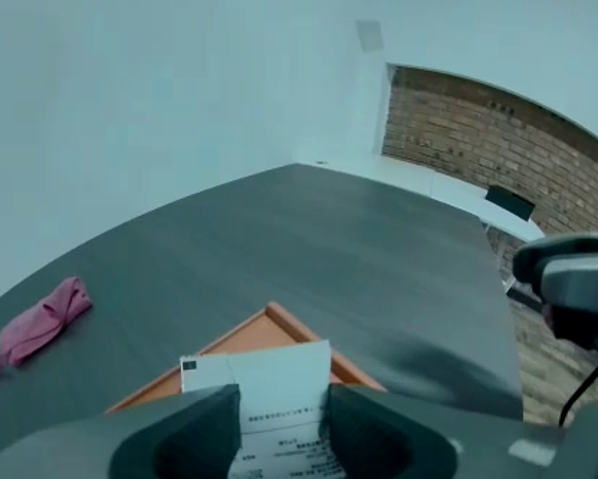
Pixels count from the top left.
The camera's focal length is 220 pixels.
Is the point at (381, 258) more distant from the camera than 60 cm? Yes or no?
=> No
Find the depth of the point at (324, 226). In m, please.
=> Close to 0.467 m.
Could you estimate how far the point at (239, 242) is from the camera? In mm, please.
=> Its depth is about 394 mm.
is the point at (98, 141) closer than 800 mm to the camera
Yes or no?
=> Yes
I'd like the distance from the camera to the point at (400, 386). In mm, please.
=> Somewhere near 184 mm.
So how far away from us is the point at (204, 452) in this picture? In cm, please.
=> It's about 4.8 cm away.
